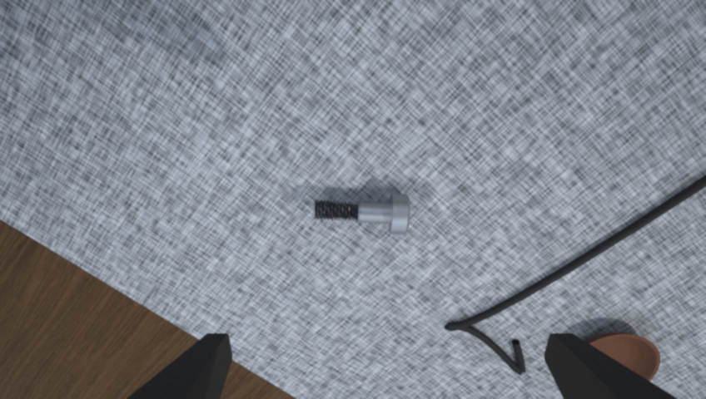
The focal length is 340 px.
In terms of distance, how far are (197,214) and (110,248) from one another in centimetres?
8.6

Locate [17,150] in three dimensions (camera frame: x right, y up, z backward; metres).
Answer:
(-0.252, 0.037, -0.254)

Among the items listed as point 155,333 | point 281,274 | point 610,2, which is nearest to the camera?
point 610,2

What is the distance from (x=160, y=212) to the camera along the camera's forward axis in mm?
270

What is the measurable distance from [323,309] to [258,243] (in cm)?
8.4

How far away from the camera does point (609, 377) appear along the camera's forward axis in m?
0.080

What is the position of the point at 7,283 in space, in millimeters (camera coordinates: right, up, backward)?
(-1391, -337, -1357)

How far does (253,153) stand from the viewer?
250 millimetres

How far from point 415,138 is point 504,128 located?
0.208 ft

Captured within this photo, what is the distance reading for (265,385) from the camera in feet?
5.026

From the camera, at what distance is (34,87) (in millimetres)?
237

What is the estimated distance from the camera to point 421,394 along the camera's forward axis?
337mm

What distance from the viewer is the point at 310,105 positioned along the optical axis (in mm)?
236

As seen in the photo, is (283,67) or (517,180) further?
(517,180)

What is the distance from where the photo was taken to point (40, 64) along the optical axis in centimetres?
23.1

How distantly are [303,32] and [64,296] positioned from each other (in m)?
1.701

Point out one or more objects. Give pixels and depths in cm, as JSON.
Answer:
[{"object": "bolt", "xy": [369, 212], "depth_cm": 24.1}]

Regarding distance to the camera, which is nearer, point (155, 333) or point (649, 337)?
point (649, 337)
